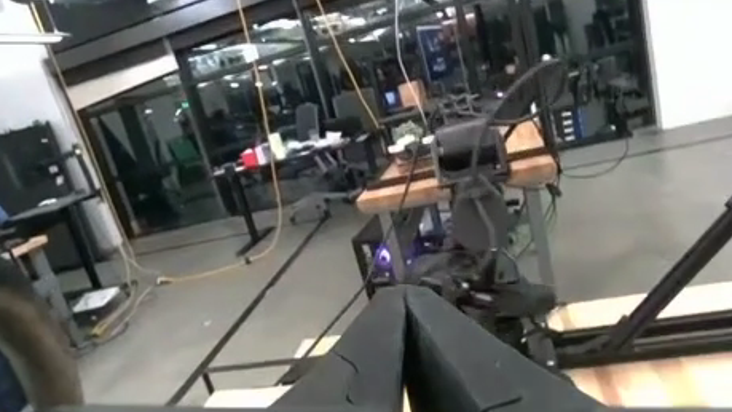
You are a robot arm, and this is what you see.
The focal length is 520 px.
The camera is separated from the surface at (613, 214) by 3.45 meters.
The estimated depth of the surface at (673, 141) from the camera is 4.61 meters.
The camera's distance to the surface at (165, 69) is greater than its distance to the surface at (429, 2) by 0.68 meters.
